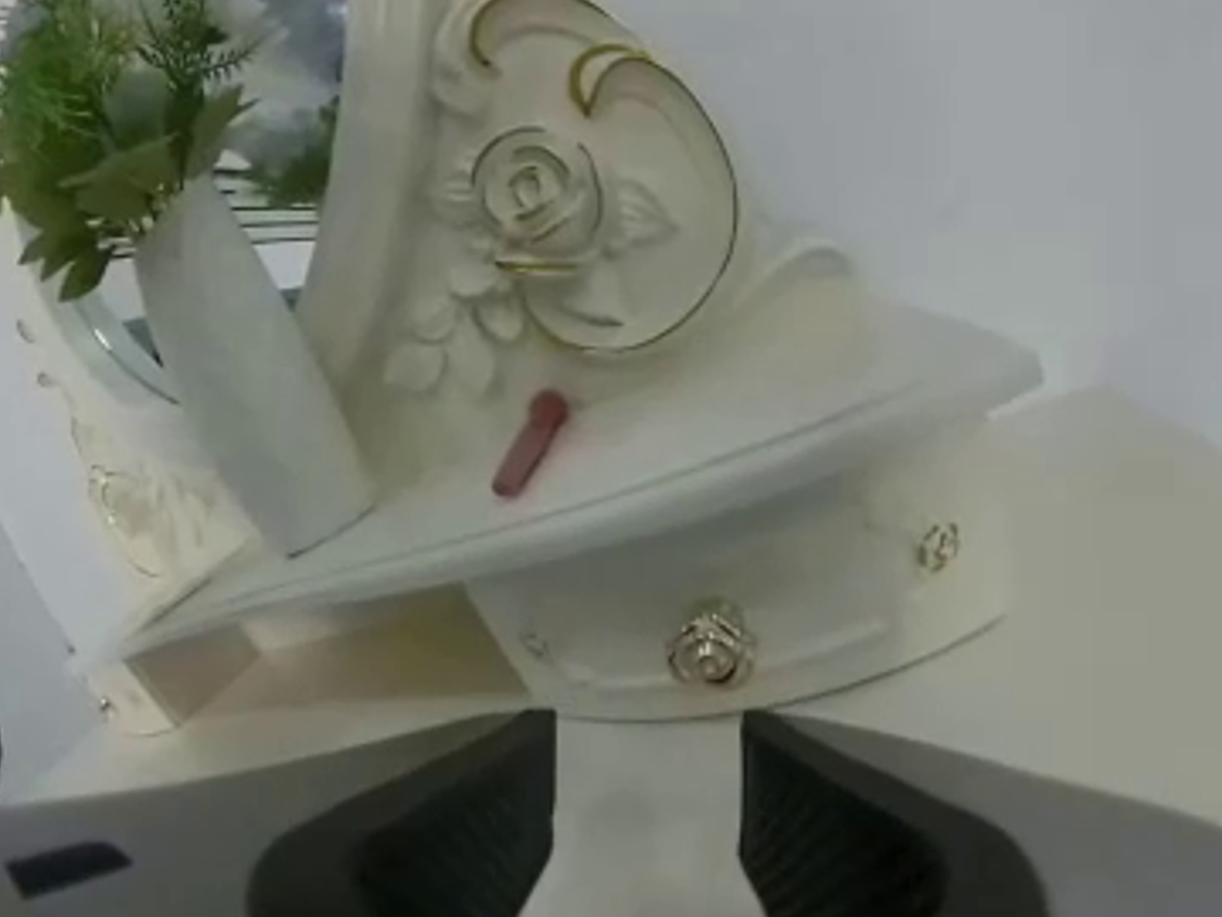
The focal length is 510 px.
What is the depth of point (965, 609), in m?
0.133
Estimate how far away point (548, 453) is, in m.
0.185
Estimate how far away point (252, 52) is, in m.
0.172
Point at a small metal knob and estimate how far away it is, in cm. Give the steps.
Position in the image: (711, 657)
Edges: (670, 643), (755, 643)
Apparent size = 755 - 670 = 85 px
Physical size ≈ 2.4 cm
Distance = focal length × physical size / apparent size = 510 × 2.4 / 85 = 14.4 cm
